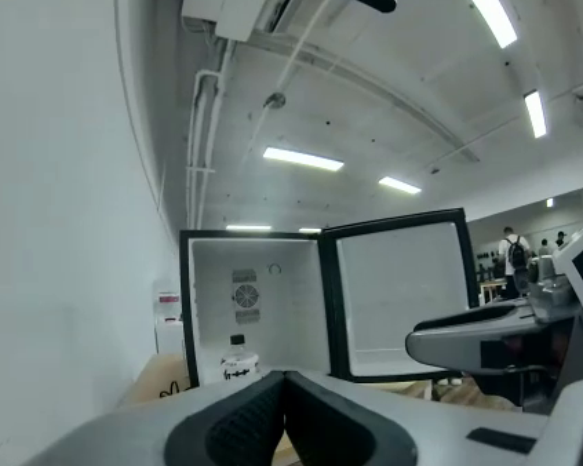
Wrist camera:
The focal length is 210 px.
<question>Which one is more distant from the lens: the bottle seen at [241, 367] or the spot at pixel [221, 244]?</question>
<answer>the spot at pixel [221, 244]</answer>
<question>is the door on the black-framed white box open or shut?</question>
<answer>The door is wide open.</answer>
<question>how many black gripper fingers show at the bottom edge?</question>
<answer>There are two black gripper fingers.</answer>
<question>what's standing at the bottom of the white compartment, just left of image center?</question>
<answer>a bottle with a black cap</answer>
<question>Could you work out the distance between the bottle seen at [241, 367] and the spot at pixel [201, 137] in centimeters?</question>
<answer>~248.6 cm</answer>
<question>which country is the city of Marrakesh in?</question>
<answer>Morocco</answer>
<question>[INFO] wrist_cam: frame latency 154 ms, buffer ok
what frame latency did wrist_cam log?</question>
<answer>154 ms</answer>
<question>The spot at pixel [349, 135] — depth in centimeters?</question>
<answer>~346.2 cm</answer>
